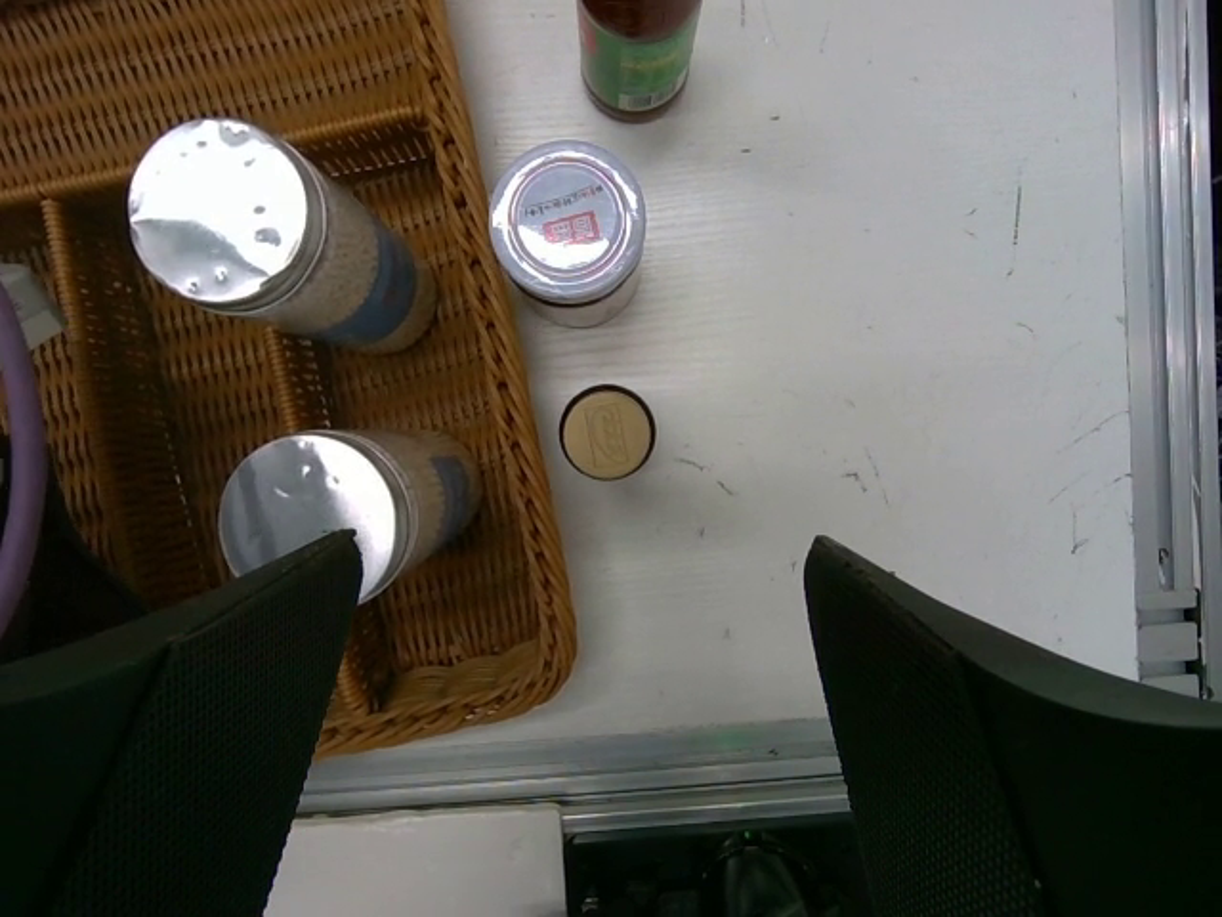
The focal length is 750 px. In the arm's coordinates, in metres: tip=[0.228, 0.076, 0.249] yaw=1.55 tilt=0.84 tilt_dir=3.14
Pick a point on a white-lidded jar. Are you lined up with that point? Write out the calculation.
White-lidded jar: pixel (235, 220)
Going straight down, the gripper lands at: (608, 480)
Gap right in the picture ≈ -0.111 m
Gap up in the picture ≈ 0.088 m
Picture right, in the arm's axes = (cos(yaw), sin(yaw)) = (cos(1.55), sin(1.55)) = (0.021, 1.000)
Picture up, in the arm's axes = (-sin(yaw), cos(yaw)) = (-1.000, 0.021)
Move = gap right × picture right + gap up × picture up = -0.111 × (0.021, 1.000) + 0.088 × (-1.000, 0.021) = (-0.090, -0.109) m
Goal = tip + move = (0.228, 0.076) + (-0.090, -0.109) = (0.138, -0.033) m
Distance to move = √((-0.090)² + (-0.109)²) = 0.141 m
Lined up (within 0.02 m)? 0.141 ≥ 0.02, so no
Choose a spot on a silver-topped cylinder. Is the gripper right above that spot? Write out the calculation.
Silver-topped cylinder: pixel (405, 488)
Going straight down, the gripper lands at: (608, 480)
Gap right in the picture ≈ -0.061 m
Gap up in the picture ≈ 0.006 m
Picture right, in the arm's axes = (cos(yaw), sin(yaw)) = (cos(1.55), sin(1.55)) = (0.021, 1.000)
Picture up, in the arm's axes = (-sin(yaw), cos(yaw)) = (-1.000, 0.021)
Move = gap right × picture right + gap up × picture up = -0.061 × (0.021, 1.000) + 0.006 × (-1.000, 0.021) = (-0.007, -0.061) m
Goal = tip + move = (0.228, 0.076) + (-0.007, -0.061) = (0.221, 0.015) m
Distance to move = √((-0.007)² + (-0.061)²) = 0.061 m
Lined up (within 0.02 m)? 0.061 ≥ 0.02, so no
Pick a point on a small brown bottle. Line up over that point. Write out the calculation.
Small brown bottle: pixel (638, 42)
Going straight down, the gripper lands at: (608, 480)
Gap right in the picture ≈ 0.012 m
Gap up in the picture ≈ 0.180 m
Picture right, in the arm's axes = (cos(yaw), sin(yaw)) = (cos(1.55), sin(1.55)) = (0.021, 1.000)
Picture up, in the arm's axes = (-sin(yaw), cos(yaw)) = (-1.000, 0.021)
Move = gap right × picture right + gap up × picture up = 0.012 × (0.021, 1.000) + 0.180 × (-1.000, 0.021) = (-0.180, 0.016) m
Goal = tip + move = (0.228, 0.076) + (-0.180, 0.016) = (0.048, 0.092) m
Distance to move = √((-0.180)² + 0.016²) = 0.181 m
Lined up before moving (within 0.02 m)? 0.181 ≥ 0.02, so no
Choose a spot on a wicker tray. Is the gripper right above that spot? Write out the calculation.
Wicker tray: pixel (163, 390)
Going straight down, the gripper lands at: (608, 480)
Gap right in the picture ≈ -0.229 m
Gap up in the picture ≈ 0.044 m
Picture right, in the arm's axes = (cos(yaw), sin(yaw)) = (cos(1.55), sin(1.55)) = (0.021, 1.000)
Picture up, in the arm's axes = (-sin(yaw), cos(yaw)) = (-1.000, 0.021)
Move = gap right × picture right + gap up × picture up = -0.229 × (0.021, 1.000) + 0.044 × (-1.000, 0.021) = (-0.049, -0.228) m
Goal = tip + move = (0.228, 0.076) + (-0.049, -0.228) = (0.179, -0.152) m
Distance to move = √((-0.049)² + (-0.228)²) = 0.233 m
Lined up (within 0.02 m)? 0.233 ≥ 0.02, so no
